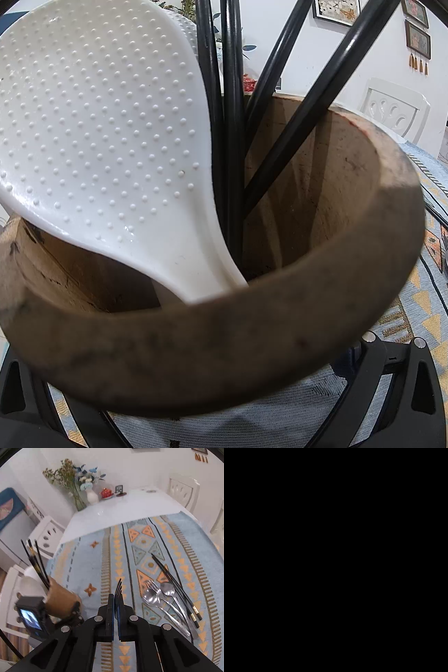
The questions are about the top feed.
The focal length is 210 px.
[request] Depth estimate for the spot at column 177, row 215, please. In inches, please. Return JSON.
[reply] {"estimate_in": 2}
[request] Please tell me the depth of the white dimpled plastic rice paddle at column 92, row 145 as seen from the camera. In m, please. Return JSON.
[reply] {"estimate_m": 0.04}
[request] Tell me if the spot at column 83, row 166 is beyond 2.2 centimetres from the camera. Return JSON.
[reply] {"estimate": true}
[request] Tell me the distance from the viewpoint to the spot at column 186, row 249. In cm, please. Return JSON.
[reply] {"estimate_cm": 6}
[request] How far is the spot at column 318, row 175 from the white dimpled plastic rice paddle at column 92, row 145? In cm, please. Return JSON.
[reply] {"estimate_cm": 7}
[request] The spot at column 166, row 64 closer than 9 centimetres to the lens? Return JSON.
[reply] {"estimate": true}
